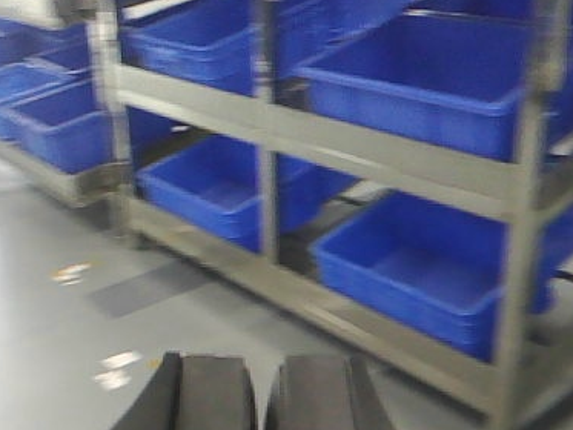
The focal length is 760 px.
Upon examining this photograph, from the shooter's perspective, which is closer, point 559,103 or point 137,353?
point 559,103

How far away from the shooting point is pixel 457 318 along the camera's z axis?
4.771 ft

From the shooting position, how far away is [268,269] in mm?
1875

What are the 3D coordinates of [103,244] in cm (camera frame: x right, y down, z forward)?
(-57.0, 9.4, 233.9)

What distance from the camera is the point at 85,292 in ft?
6.75

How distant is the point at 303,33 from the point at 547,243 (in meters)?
0.85

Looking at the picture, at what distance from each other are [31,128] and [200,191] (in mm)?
593

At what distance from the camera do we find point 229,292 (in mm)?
2059

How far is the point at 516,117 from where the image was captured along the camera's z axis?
1.35m

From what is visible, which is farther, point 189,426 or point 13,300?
point 13,300

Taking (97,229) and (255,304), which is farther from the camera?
(97,229)

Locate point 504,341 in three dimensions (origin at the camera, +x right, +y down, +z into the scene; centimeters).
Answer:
(38.9, 22.8, 139.1)

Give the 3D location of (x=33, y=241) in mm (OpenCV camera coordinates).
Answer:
(-802, 85, 2364)

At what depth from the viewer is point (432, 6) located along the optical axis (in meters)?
1.83

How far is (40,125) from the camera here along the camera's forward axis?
236.1cm

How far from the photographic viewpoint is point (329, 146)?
1641 mm

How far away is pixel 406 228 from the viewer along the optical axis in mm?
1909

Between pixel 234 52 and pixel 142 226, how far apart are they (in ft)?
2.14

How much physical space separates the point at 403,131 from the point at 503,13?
0.52 meters

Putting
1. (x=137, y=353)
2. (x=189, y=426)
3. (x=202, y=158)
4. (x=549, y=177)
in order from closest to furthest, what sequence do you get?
(x=189, y=426), (x=549, y=177), (x=137, y=353), (x=202, y=158)

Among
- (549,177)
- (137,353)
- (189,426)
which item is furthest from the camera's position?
(137,353)

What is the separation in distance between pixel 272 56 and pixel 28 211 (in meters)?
1.27

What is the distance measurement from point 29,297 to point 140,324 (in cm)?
35.7
